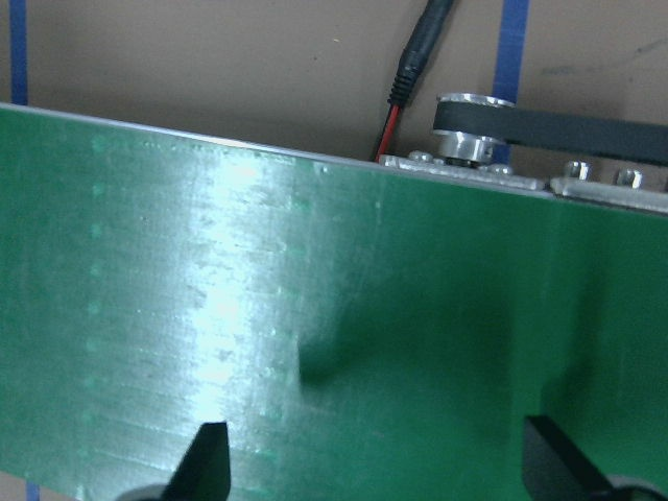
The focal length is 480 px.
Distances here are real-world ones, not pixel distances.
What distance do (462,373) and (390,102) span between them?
0.116 m

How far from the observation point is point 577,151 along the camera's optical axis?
15.3 cm

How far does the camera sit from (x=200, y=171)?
0.164 m

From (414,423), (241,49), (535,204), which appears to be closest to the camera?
(535,204)

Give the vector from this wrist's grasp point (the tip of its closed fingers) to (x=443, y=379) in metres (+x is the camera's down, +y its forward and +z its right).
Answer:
(-0.017, -0.001, 0.023)

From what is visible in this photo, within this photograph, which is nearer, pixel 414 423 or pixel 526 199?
pixel 526 199

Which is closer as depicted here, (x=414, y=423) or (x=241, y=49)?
(x=414, y=423)

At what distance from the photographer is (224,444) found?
0.140 meters

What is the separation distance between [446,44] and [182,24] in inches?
4.88

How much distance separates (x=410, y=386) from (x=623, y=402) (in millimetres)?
65

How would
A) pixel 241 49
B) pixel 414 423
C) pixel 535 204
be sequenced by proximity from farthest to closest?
pixel 241 49
pixel 414 423
pixel 535 204

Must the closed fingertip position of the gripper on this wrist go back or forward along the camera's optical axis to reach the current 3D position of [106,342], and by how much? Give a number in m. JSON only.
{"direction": "forward", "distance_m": 0.023}

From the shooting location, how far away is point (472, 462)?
16.2 cm

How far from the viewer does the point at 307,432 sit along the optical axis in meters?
0.169

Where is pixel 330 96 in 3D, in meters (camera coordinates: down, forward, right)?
(-0.068, 0.218, -0.004)

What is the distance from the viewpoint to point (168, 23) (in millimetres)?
230

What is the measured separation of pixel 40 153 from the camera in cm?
17.8

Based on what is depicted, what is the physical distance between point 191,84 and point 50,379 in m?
0.144

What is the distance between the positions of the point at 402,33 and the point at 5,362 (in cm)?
21.5

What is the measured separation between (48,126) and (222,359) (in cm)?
10.6

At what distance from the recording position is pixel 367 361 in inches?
6.36

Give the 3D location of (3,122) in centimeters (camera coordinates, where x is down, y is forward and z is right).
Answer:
(-4.7, 18.0, -12.6)

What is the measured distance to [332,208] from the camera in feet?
0.510

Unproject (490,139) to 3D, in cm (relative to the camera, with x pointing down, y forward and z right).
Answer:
(-3.7, 16.5, 5.1)

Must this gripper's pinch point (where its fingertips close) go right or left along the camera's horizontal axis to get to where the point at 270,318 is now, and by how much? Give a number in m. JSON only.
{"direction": "left", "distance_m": 0.035}

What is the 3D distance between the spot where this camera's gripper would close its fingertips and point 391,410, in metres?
0.009

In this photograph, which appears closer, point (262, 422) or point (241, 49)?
point (262, 422)
